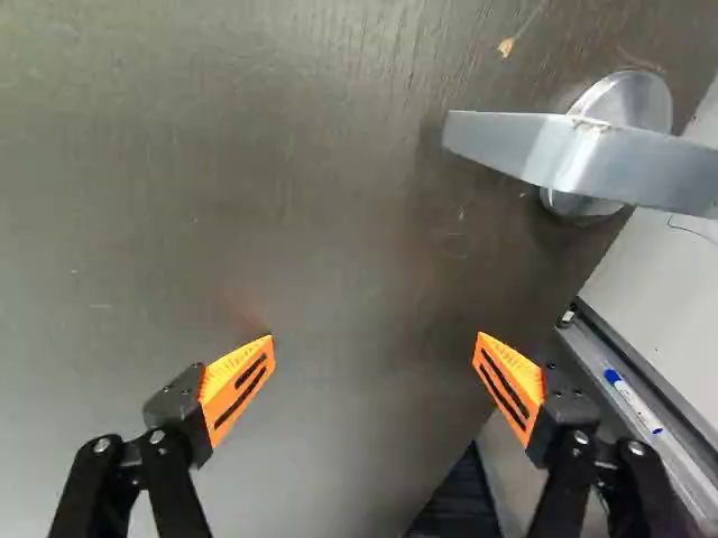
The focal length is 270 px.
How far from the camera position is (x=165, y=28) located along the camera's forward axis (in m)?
0.102

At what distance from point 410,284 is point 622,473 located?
12.5 cm

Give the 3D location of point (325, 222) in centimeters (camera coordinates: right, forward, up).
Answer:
(-2.3, 14.8, 3.3)

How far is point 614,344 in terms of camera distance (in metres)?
0.555

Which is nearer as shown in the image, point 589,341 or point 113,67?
point 113,67

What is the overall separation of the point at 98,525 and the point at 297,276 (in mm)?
121

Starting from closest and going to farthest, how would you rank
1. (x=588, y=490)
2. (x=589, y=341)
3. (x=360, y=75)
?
(x=588, y=490)
(x=360, y=75)
(x=589, y=341)

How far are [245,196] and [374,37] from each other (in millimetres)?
92

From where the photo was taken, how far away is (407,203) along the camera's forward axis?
0.149m

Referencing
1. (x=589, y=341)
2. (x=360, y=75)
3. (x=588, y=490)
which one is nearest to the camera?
(x=588, y=490)

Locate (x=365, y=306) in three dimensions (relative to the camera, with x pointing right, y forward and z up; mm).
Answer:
(-2, 179, -17)

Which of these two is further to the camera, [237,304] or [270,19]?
[237,304]

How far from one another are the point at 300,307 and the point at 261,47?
5.14 inches

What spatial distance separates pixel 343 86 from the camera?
4.72 inches

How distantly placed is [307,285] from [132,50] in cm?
12.8

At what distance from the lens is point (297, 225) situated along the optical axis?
0.483 ft

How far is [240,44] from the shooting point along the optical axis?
108 mm

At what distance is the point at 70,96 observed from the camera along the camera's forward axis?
0.107 m

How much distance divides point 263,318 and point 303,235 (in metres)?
0.063

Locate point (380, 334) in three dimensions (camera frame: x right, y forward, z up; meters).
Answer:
(0.009, 0.192, -0.038)

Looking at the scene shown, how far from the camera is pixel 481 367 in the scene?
0.175 meters

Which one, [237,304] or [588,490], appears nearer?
[588,490]

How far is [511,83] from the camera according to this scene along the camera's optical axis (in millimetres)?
127
